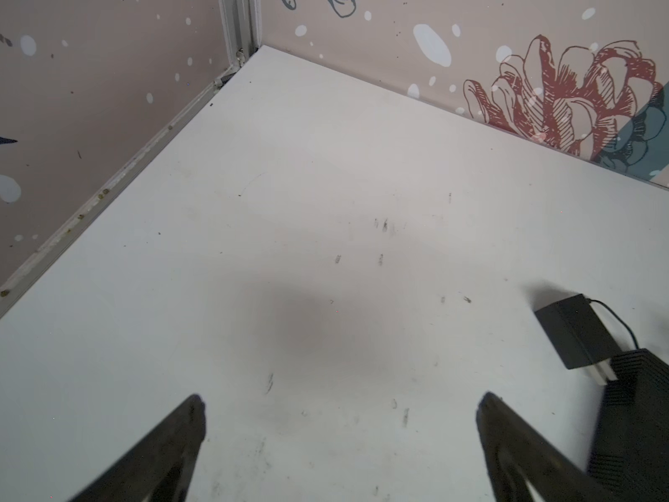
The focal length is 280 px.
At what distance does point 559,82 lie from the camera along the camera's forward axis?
1.176ft

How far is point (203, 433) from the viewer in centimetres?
9.8

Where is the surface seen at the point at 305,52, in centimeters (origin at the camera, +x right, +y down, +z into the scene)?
(-4.4, -28.6, 42.8)

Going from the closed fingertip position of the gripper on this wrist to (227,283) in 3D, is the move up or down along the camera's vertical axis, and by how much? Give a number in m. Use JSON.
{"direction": "up", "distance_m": 0.025}

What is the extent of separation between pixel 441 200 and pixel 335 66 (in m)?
0.273

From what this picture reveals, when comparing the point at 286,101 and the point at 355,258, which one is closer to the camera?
the point at 355,258

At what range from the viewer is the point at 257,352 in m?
0.208

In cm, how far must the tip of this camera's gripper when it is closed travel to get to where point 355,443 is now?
11.9

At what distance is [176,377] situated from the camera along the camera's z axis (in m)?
0.195

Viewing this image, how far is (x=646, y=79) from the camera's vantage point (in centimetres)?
33.0

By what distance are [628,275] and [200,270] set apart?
16.63 inches

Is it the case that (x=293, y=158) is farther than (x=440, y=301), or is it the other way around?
(x=293, y=158)

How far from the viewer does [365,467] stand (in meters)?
0.185

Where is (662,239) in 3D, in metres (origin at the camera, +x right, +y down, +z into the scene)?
(0.387, -0.012, 0.323)

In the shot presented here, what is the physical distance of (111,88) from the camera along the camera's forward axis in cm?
28.4

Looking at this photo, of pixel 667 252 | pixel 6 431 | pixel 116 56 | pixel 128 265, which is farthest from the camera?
pixel 667 252

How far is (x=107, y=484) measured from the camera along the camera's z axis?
2.48 inches

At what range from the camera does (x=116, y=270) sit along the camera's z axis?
22.2 centimetres

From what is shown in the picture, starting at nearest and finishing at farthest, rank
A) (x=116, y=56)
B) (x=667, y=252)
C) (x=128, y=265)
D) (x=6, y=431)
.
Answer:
(x=6, y=431)
(x=128, y=265)
(x=116, y=56)
(x=667, y=252)

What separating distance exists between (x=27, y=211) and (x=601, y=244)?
1.865ft

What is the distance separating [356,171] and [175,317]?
213mm

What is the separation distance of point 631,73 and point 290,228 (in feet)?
1.463

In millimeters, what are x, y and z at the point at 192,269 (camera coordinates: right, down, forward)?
(-114, 13, 231)

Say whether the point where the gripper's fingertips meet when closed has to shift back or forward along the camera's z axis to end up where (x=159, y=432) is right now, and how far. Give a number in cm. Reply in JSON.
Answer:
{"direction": "back", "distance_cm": 1.8}

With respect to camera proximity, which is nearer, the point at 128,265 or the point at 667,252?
the point at 128,265

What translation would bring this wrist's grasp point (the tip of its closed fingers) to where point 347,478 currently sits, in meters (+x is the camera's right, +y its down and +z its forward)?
(0.007, 0.086, 0.086)

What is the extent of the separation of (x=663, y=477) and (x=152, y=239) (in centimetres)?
39.9
